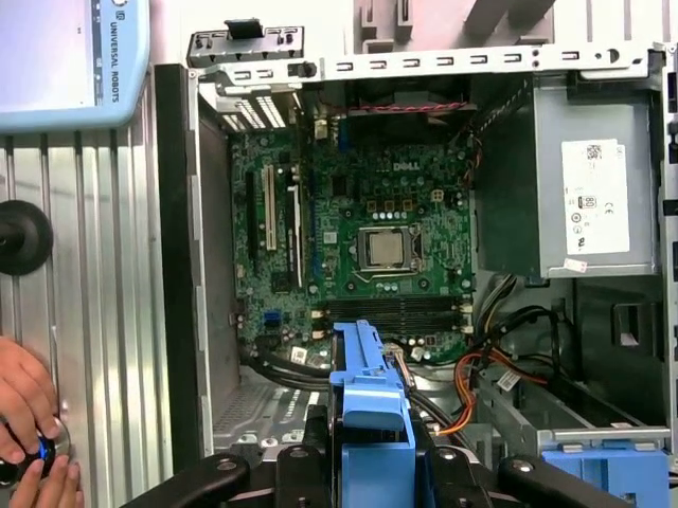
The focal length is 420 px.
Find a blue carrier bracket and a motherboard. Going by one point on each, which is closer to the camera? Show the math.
Blue carrier bracket: pixel (377, 468), depth ≈ 11.9 cm
Motherboard: pixel (352, 233), depth ≈ 43.1 cm
Compare the depths: 11.9 < 43.1
Closer: blue carrier bracket
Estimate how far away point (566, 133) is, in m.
0.285
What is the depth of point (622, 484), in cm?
27.5
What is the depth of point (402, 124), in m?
0.313
